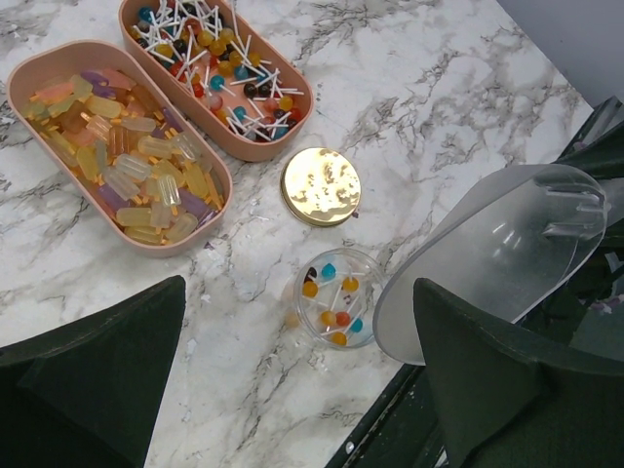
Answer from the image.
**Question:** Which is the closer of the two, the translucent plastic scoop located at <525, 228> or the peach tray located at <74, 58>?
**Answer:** the translucent plastic scoop

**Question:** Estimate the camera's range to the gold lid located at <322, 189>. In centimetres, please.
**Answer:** 38.7 centimetres

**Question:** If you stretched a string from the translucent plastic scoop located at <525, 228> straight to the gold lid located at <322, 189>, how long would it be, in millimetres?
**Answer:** 232 millimetres

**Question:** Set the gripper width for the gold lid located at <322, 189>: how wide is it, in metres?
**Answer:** 0.084 metres

